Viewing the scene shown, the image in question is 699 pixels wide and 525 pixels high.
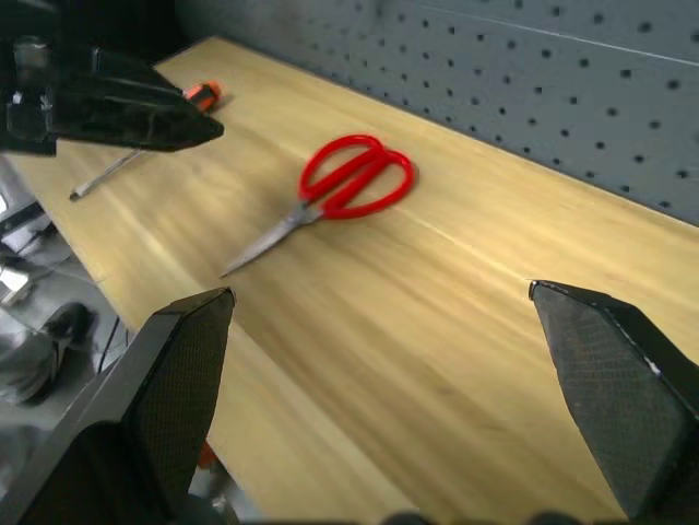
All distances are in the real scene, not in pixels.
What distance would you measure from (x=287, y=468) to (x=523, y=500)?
11.1 centimetres

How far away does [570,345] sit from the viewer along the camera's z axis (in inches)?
3.49

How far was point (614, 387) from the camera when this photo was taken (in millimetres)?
74

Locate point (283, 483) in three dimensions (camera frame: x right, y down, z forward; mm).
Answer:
(-30, 109, 210)

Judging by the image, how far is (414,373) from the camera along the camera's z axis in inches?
9.28

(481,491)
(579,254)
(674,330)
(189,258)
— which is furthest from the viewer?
(189,258)

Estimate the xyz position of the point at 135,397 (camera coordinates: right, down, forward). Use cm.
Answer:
(-3.1, 2.0, 6.2)

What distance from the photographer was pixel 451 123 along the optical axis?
361mm

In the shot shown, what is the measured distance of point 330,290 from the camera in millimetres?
278

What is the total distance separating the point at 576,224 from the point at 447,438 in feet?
0.546

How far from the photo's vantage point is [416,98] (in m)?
0.373

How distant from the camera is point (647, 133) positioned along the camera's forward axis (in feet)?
0.829

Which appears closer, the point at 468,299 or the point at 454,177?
the point at 468,299

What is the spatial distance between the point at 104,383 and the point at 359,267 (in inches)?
8.91

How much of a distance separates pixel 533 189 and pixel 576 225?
4.2cm

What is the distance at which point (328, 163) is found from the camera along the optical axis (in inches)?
14.12

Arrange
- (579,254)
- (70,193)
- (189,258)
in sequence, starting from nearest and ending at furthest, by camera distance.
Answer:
(579,254), (189,258), (70,193)

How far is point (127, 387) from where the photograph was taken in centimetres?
6.4

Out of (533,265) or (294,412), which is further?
(533,265)

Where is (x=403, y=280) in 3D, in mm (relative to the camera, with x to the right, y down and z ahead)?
(37, 11, 275)

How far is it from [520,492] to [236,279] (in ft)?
0.676

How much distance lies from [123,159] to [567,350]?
43.2cm

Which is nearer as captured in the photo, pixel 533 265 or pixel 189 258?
pixel 533 265
